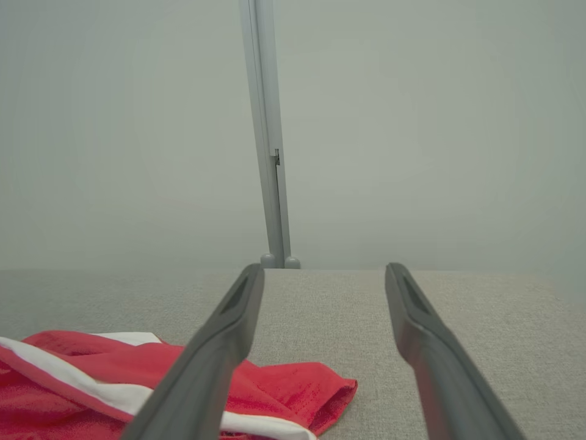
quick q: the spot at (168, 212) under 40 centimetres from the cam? nope
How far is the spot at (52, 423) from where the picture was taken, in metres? 0.202 metres
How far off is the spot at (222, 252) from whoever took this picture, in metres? 0.813 metres
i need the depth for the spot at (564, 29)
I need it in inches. 19.6 inches
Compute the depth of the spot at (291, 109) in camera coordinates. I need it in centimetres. 64.2 centimetres
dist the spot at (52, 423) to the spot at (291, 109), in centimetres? 59.5 centimetres
